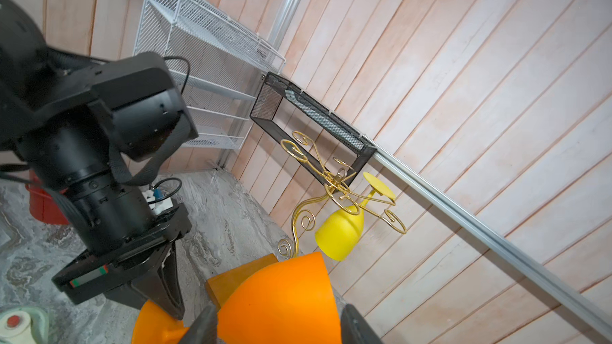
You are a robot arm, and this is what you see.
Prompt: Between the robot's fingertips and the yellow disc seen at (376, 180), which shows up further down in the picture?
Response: The robot's fingertips

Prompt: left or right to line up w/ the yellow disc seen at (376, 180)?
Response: right

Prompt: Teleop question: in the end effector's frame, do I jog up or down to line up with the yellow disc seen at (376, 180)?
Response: Down

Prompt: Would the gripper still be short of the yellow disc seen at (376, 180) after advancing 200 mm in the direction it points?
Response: Yep

